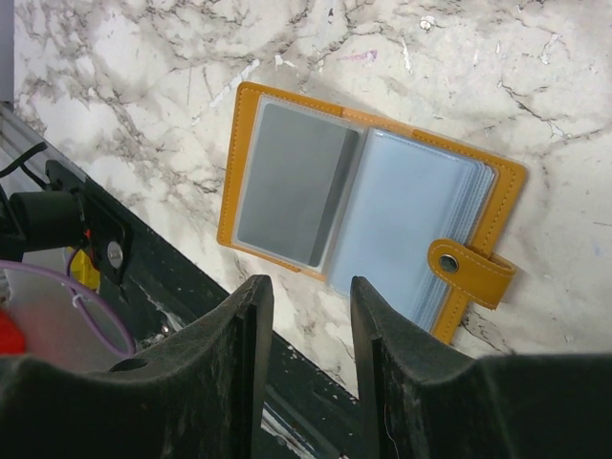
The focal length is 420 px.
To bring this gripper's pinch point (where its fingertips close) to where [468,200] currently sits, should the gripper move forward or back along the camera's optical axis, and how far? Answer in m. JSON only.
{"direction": "forward", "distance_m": 0.037}

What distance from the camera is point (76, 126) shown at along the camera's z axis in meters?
0.47

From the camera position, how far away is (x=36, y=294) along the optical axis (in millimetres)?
620

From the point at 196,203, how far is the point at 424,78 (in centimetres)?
20.9

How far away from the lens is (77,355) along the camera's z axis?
0.55 m

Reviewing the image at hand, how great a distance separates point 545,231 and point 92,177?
17.41 inches

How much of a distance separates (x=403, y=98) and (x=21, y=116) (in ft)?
1.89

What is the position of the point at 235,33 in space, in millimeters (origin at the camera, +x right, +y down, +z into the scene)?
(-48, -134, 287)

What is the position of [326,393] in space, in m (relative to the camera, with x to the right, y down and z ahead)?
(0.014, 0.110, 0.275)

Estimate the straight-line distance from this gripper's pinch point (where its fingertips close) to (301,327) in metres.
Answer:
0.14

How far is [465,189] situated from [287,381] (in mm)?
191

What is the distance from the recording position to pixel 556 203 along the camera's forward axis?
0.17 m

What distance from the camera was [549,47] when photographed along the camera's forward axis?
6.59 inches

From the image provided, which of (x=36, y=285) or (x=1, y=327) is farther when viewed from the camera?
(x=1, y=327)

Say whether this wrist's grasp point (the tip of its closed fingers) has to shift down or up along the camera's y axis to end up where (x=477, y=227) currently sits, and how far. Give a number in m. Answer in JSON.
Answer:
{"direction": "up", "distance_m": 0.021}

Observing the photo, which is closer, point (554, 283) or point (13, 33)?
point (554, 283)

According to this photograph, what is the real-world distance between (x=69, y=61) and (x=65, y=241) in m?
0.20

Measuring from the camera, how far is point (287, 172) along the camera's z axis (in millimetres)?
233

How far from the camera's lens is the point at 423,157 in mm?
198

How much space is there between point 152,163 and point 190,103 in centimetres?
7.7

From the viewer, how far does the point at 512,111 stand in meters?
0.18

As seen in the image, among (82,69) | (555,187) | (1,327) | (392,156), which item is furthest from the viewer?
(1,327)

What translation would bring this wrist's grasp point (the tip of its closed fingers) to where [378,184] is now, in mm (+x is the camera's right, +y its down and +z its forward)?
(36, -43, 65)

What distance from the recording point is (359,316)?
0.360 feet

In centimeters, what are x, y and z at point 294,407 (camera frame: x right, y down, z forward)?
(-0.8, 12.8, 29.7)

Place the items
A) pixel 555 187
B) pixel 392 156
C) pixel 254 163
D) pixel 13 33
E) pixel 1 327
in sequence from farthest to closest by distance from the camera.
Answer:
pixel 1 327 → pixel 13 33 → pixel 254 163 → pixel 392 156 → pixel 555 187

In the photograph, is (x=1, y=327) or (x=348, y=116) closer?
(x=348, y=116)
